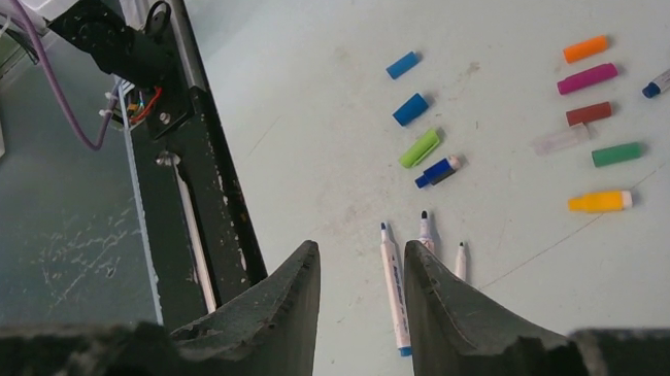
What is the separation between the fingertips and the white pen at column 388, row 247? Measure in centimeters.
Around 23.3 cm, I'd say.
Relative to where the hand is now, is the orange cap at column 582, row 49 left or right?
Right.
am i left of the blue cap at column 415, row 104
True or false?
True.
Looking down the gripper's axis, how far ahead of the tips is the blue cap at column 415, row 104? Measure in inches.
Estimated 9.3 in.
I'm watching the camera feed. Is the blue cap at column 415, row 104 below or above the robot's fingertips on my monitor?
The blue cap at column 415, row 104 appears above the robot's fingertips in the picture.
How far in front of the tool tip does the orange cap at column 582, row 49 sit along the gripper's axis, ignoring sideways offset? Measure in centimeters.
Something like 23.2 cm.
